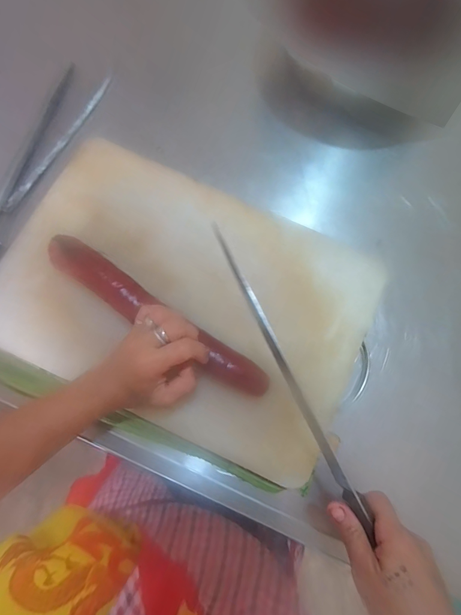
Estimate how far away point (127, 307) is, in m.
0.37
